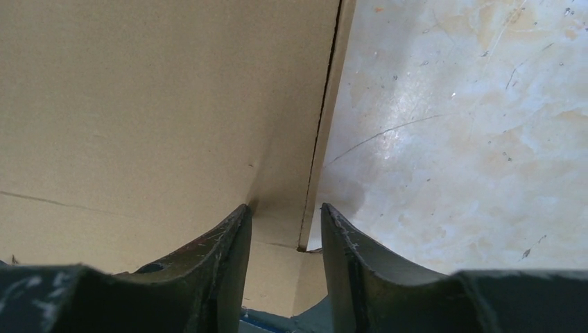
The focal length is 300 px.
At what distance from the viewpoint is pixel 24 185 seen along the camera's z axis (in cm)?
16.4

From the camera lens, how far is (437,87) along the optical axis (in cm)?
17.9

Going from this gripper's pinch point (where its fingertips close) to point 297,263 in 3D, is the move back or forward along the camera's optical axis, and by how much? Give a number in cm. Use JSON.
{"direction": "forward", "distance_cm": 2.0}

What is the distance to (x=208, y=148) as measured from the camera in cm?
14.7

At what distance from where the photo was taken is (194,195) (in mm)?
157

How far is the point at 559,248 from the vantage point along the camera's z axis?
207 mm

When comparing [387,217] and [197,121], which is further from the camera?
[387,217]

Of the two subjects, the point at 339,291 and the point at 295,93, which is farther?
the point at 295,93

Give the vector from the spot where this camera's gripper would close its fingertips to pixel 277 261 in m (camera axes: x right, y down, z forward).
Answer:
(-0.006, 0.031, 0.019)

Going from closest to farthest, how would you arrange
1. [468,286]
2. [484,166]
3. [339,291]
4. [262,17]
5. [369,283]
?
[468,286] → [369,283] → [339,291] → [262,17] → [484,166]

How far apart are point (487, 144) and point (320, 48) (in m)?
0.130

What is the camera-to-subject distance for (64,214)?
16.9cm

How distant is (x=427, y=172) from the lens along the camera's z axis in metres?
0.198

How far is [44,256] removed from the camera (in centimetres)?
18.2

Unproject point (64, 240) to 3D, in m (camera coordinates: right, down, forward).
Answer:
(-0.137, 0.043, 0.176)

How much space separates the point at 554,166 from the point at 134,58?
24.9cm

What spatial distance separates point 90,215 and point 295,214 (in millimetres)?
116

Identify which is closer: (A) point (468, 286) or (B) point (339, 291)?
(A) point (468, 286)

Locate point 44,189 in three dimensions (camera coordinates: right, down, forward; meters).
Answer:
(-0.138, 0.011, 0.164)

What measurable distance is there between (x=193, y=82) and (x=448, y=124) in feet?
0.495

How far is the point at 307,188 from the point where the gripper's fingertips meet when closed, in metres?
0.015

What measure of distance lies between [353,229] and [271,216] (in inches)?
2.30

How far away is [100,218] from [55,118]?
0.057 m

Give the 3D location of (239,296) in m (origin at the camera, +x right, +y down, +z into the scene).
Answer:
(-0.022, 0.051, 0.118)

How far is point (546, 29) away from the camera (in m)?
0.163

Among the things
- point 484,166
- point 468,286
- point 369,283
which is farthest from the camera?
point 484,166

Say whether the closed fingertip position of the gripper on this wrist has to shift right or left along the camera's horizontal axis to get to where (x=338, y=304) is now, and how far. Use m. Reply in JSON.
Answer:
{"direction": "right", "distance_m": 0.019}
